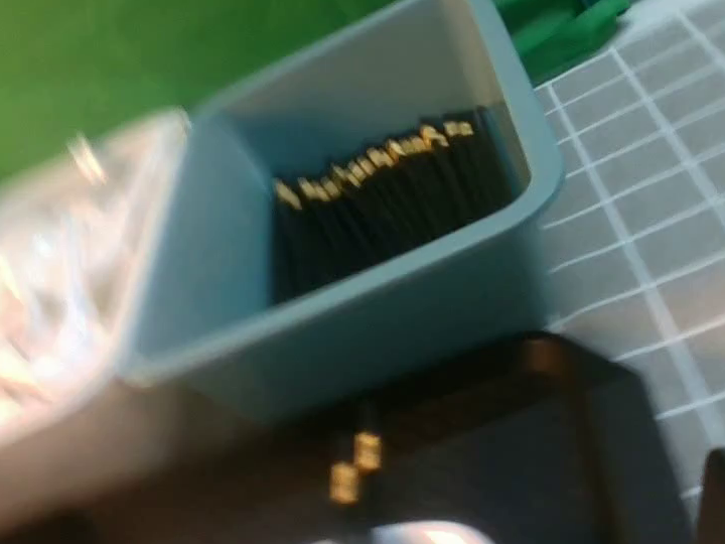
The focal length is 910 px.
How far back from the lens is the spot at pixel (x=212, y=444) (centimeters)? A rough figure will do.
The depth is 49 cm.
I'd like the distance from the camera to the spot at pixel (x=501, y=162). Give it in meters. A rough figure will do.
I'd estimate 0.56 m.
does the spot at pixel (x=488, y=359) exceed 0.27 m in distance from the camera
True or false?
true
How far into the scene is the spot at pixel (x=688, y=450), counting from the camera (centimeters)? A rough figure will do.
The camera is 37 cm from the spot at pixel (x=688, y=450).
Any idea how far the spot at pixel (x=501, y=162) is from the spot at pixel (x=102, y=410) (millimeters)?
Around 273 mm, point to point.
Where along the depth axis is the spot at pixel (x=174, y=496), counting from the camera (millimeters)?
Its depth is about 474 mm.
